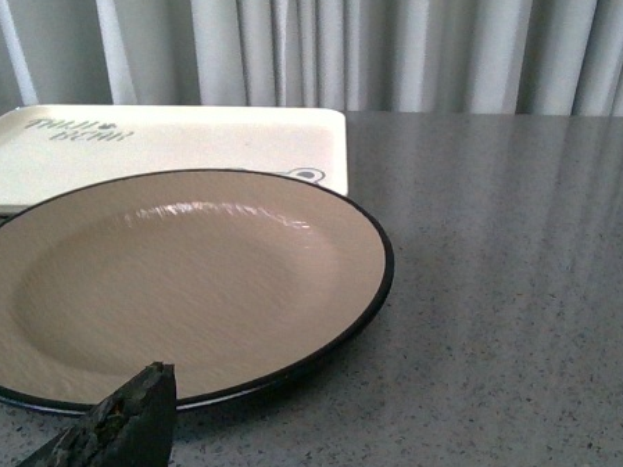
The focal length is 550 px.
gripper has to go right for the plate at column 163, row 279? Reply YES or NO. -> NO
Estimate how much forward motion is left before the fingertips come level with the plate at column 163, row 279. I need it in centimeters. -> 19.6 cm
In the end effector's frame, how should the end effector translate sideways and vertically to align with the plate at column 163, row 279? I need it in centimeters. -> left 11.3 cm and down 10.3 cm
